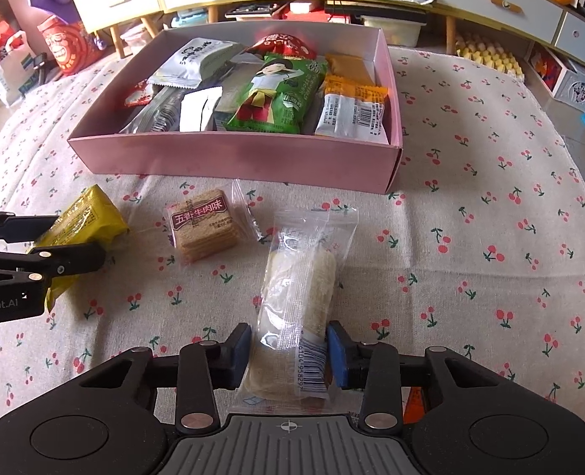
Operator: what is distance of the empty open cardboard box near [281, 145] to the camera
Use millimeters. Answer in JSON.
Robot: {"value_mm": null}
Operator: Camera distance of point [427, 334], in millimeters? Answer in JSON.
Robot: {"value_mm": 157}
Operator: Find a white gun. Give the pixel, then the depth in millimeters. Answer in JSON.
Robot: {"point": null, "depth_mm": null}
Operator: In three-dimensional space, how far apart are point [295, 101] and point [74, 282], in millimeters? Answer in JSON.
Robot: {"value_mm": 188}
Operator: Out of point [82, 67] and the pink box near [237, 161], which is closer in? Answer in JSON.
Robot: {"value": "pink box near [237, 161]"}
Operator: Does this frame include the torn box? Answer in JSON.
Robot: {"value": false}
